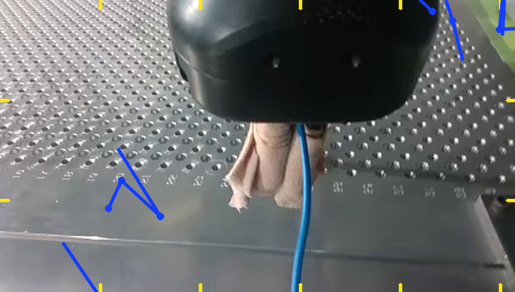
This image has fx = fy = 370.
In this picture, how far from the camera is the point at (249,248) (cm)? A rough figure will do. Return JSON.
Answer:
{"result_cm": 22}
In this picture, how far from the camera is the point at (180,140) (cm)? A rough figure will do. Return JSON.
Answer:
{"result_cm": 30}
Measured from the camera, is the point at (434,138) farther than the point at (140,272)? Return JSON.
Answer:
{"result": true}
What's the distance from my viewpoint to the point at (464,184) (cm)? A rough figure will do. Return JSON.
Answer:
{"result_cm": 26}
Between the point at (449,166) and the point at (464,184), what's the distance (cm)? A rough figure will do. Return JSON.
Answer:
{"result_cm": 2}
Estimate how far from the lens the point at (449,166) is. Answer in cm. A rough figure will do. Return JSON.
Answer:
{"result_cm": 27}
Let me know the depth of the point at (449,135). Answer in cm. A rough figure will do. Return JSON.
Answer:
{"result_cm": 30}
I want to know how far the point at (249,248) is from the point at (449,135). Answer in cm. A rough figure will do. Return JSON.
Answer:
{"result_cm": 19}
